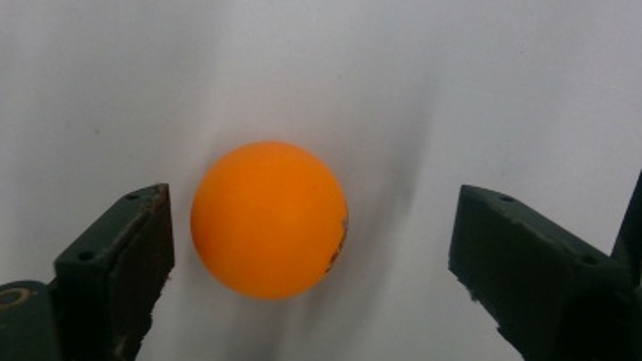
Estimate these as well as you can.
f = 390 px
**Question:** Would you mind estimating how wide the orange ball is, in cm? A rough figure will do. Answer in JSON.
**Answer:** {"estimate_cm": 4}

**Question:** the depth at the orange ball, in cm? A rough figure will do. Answer in JSON.
**Answer:** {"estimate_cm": 9}

